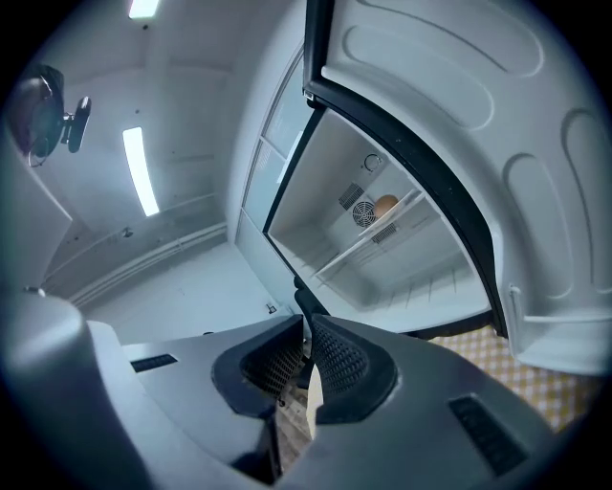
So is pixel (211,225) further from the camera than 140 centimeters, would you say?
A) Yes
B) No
A)

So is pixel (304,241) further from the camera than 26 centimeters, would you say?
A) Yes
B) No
A)

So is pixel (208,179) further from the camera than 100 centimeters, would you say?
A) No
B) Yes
B)

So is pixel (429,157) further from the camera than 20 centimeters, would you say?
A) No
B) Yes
A)

